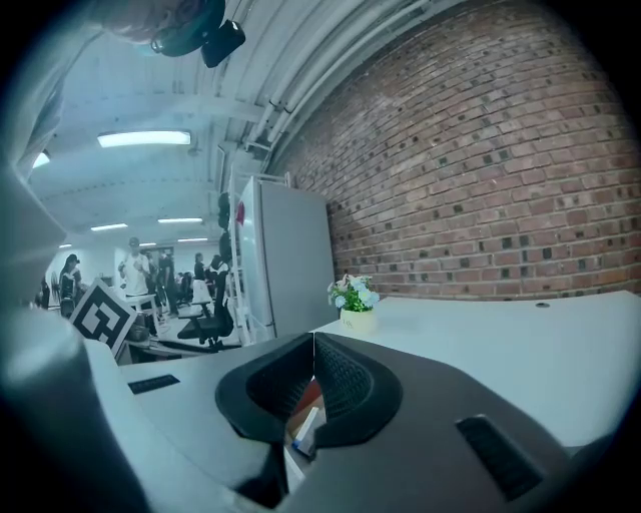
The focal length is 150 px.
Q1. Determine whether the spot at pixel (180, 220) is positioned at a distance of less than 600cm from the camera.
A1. yes

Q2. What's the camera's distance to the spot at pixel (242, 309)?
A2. 113.4cm

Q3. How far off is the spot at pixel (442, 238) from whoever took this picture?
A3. 57.4cm

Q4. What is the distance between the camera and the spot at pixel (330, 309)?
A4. 102.1cm

